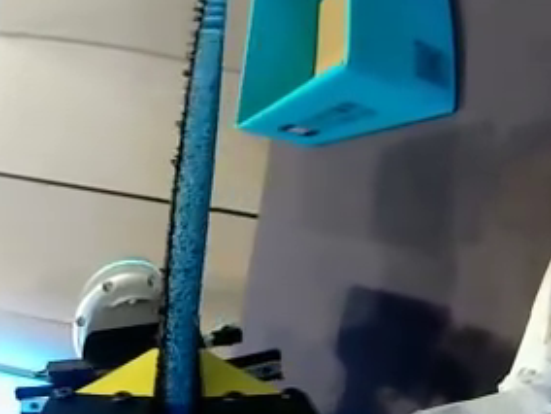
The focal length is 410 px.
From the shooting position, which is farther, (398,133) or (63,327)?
(63,327)

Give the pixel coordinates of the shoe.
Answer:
(542, 403)

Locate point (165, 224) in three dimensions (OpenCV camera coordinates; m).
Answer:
(-0.445, 0.072, 1.622)

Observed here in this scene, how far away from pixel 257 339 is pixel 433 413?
68.5 centimetres

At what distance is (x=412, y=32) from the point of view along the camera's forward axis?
1.217ft

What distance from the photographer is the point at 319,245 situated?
2.107 ft

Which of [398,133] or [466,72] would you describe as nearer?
[466,72]

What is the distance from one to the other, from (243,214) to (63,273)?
0.839m

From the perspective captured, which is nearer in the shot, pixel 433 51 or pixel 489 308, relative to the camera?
pixel 489 308

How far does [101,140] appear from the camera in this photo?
1.535 m

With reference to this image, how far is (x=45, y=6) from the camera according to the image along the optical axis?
149.3cm

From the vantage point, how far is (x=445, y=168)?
1.330 ft

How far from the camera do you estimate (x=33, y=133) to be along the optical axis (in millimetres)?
1420

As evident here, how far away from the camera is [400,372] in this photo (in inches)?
16.11

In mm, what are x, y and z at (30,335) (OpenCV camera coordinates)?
(-1171, 648, 1667)

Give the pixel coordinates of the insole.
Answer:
[196, 152]

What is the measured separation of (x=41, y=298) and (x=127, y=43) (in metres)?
1.269

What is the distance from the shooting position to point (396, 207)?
47.7cm

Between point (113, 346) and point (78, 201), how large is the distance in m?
1.450
